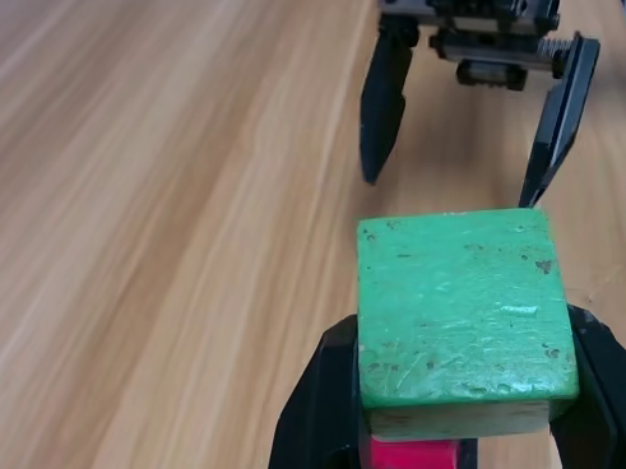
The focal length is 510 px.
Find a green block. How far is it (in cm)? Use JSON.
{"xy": [468, 349], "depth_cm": 10.0}
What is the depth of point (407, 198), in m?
0.326
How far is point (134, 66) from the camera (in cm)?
45.5
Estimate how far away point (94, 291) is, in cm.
30.5
